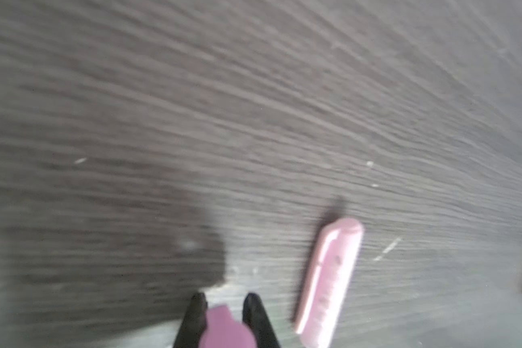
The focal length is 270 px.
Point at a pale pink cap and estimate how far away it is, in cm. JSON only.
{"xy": [328, 286], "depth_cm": 11.7}
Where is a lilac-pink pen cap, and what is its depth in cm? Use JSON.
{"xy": [226, 344], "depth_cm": 6.1}
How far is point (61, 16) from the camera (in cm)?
6.2
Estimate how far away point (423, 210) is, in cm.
15.8
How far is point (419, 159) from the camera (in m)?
0.143
